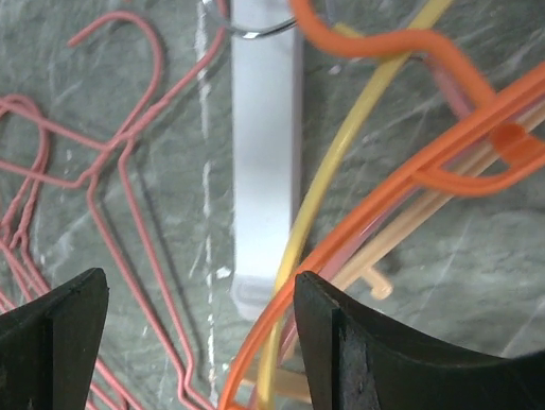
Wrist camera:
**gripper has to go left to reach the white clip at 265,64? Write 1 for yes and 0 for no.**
0

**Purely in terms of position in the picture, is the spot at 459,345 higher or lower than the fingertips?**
The spot at 459,345 is lower in the picture.

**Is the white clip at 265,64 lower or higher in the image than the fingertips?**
The white clip at 265,64 is higher in the image.

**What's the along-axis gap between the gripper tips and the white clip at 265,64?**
0.09 m more.

